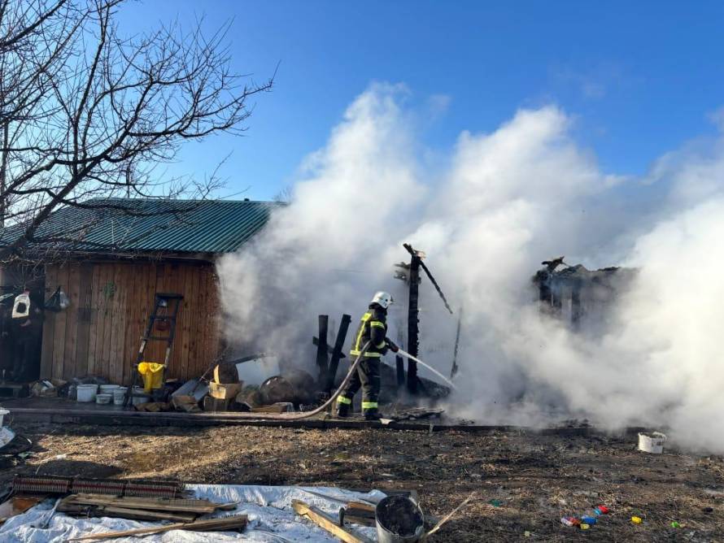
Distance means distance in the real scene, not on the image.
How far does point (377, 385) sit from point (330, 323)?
315 cm

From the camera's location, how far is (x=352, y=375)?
27.4 feet

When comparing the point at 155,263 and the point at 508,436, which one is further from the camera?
the point at 155,263

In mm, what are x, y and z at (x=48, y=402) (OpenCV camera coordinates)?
(-5746, 2407, 9703)

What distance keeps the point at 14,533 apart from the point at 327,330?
7.17m

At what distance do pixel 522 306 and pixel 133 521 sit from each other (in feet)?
26.2

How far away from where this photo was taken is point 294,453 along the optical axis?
661 cm

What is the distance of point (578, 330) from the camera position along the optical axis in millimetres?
9914

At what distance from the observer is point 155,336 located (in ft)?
35.3

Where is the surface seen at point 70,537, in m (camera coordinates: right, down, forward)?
(-2.10, 1.92, 3.81)

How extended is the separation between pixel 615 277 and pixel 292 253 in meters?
6.32

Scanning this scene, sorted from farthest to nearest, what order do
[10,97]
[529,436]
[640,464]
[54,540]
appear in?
[529,436] → [640,464] → [10,97] → [54,540]

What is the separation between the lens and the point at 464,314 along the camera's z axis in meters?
10.6

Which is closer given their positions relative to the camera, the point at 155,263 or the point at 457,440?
the point at 457,440

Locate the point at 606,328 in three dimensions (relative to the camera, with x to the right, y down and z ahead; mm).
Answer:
(4414, 1036, 9562)

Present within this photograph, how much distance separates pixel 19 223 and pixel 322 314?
6.60 metres

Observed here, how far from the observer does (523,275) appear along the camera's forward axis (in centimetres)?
1046

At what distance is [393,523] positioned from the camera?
3.65m

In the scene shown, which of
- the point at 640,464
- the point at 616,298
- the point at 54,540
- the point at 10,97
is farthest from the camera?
the point at 616,298

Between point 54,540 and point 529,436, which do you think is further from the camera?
point 529,436

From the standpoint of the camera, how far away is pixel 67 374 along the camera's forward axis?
11.2 m

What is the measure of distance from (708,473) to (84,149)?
7387 mm

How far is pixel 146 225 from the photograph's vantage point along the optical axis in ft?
42.5
